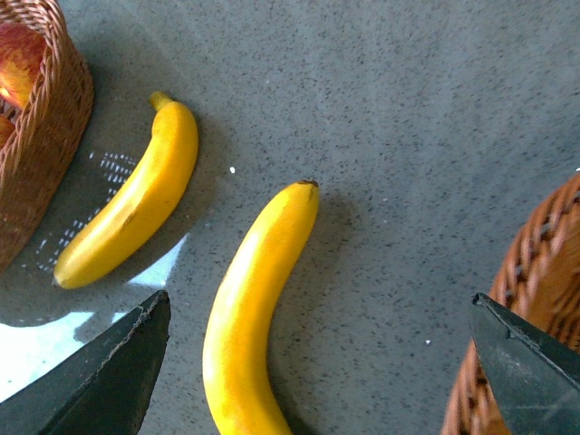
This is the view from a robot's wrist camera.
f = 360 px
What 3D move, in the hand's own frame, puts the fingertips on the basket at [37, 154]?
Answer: Left: 22.0 cm; down: 3.1 cm; forward: 21.1 cm.
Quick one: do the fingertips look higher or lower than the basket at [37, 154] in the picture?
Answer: Lower.
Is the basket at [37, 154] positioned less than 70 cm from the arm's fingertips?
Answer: Yes.
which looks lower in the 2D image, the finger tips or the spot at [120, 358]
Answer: The spot at [120, 358].
